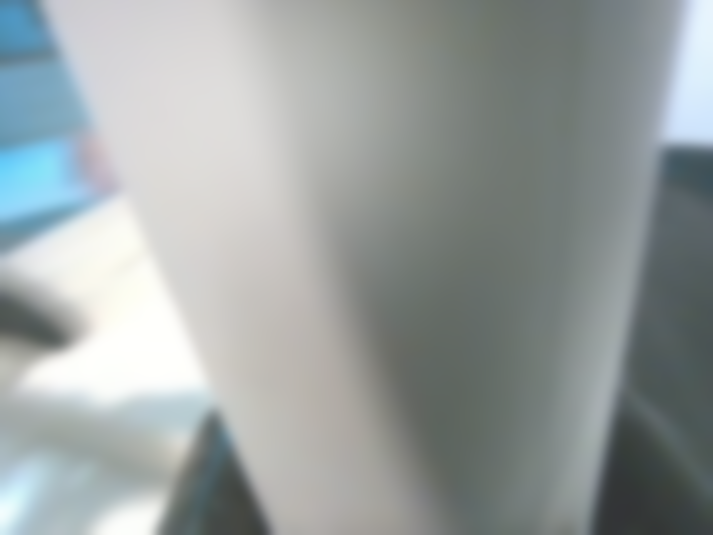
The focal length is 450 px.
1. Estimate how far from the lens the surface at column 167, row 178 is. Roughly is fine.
~2 in
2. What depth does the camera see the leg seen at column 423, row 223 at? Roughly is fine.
~2 in
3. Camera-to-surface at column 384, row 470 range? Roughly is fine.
~2 in
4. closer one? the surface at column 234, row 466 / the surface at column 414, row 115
The surface at column 414, row 115
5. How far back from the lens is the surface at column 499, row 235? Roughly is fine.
~2 in
